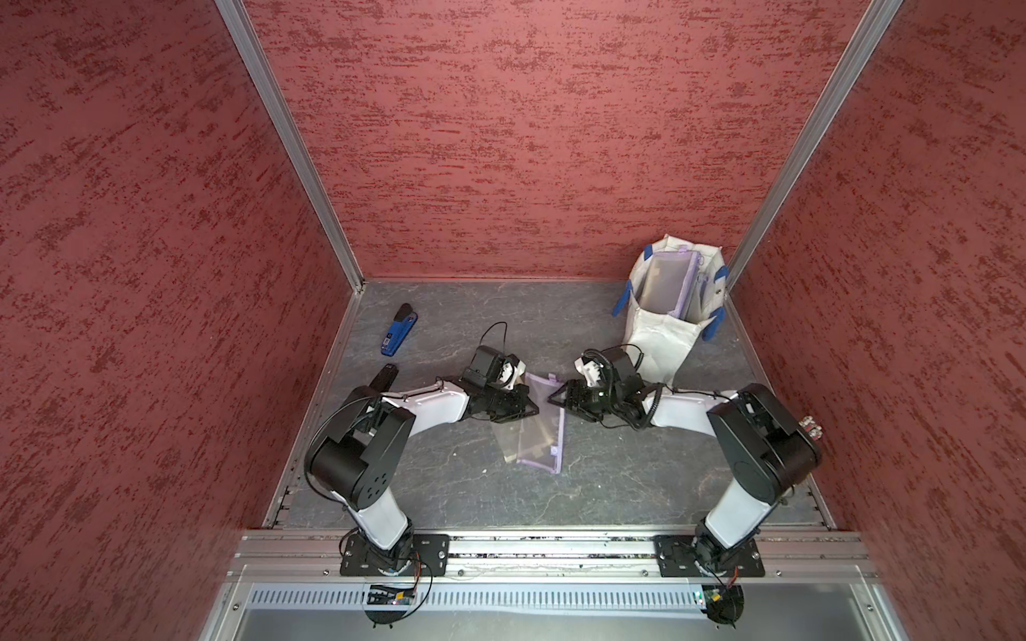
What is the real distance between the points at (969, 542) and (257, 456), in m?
1.252
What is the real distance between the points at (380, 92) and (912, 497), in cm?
127.5
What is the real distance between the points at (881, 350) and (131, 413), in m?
1.250
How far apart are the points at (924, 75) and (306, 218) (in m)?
1.297
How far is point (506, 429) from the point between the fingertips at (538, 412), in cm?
9.4
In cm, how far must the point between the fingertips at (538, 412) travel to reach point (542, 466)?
11.6
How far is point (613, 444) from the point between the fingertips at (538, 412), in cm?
19.2
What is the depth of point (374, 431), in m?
0.525
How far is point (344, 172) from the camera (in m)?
0.980
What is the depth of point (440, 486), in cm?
83.9
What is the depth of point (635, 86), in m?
0.816
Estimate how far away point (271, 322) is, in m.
0.860
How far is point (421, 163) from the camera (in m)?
0.951
